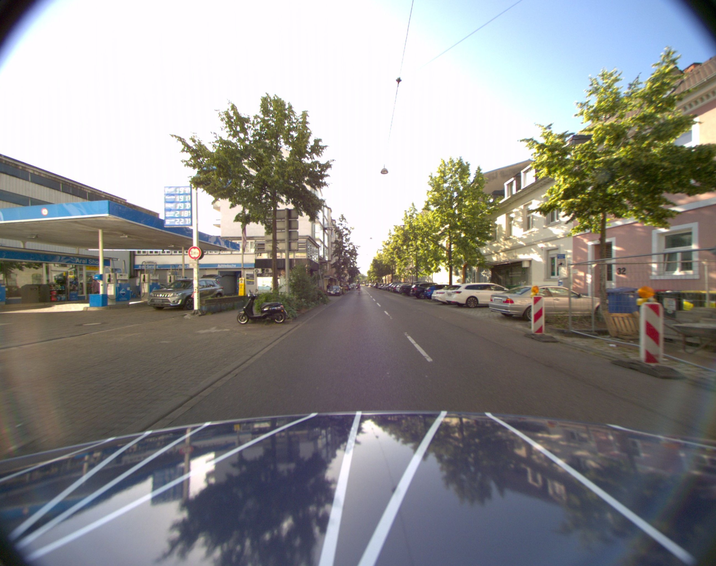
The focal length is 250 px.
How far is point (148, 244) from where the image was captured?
55.2 ft

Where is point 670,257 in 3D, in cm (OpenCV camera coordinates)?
(1394, -128, 1126)

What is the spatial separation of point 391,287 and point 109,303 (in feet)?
135

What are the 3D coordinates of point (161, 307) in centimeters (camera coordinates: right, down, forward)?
(-934, 100, 1184)

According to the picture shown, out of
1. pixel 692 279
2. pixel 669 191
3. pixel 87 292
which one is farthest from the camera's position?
pixel 87 292

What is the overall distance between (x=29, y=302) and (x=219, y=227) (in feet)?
97.5

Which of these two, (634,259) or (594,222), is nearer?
(594,222)

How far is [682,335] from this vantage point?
16.5ft

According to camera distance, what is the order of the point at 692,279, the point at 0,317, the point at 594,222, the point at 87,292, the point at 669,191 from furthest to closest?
the point at 87,292 → the point at 0,317 → the point at 692,279 → the point at 594,222 → the point at 669,191

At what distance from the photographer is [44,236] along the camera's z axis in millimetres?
13598

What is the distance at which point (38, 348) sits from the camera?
6.17m

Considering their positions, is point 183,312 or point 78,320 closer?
point 78,320

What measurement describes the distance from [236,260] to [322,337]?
26.9 meters

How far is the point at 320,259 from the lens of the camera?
138 feet

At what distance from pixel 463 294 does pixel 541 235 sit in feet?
25.8

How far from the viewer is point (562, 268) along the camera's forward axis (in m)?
14.6

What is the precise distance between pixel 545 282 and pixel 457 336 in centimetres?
1320

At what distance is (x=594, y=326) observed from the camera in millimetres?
7924

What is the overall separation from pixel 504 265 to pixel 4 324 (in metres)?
28.7

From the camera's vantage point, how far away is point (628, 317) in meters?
7.56

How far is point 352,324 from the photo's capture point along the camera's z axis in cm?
1025

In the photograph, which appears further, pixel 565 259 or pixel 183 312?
pixel 565 259

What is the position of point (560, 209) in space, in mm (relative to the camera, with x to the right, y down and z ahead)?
(6799, -2569, 8504)
